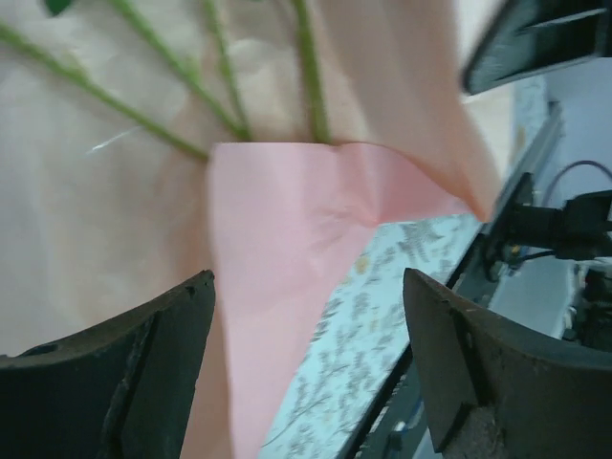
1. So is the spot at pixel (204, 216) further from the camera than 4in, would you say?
yes
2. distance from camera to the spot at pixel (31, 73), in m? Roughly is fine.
0.16m
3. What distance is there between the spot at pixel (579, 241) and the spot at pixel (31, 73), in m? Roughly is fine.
0.59m
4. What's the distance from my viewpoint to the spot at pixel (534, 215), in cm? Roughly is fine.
55cm
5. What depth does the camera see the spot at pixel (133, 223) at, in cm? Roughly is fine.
21cm
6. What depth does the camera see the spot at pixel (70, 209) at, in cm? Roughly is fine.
18cm
